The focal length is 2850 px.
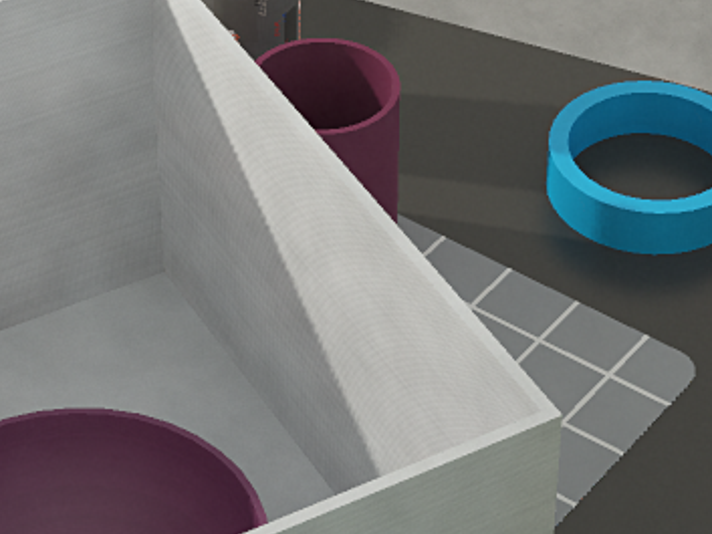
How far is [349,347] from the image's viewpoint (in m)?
1.068

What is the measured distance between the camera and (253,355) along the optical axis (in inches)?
45.93

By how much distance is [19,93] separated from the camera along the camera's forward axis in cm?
113.1

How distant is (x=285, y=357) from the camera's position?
1.134 meters

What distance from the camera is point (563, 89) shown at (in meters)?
1.334

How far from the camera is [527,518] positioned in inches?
37.68

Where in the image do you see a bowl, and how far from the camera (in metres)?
(41, 522), 1.108 metres
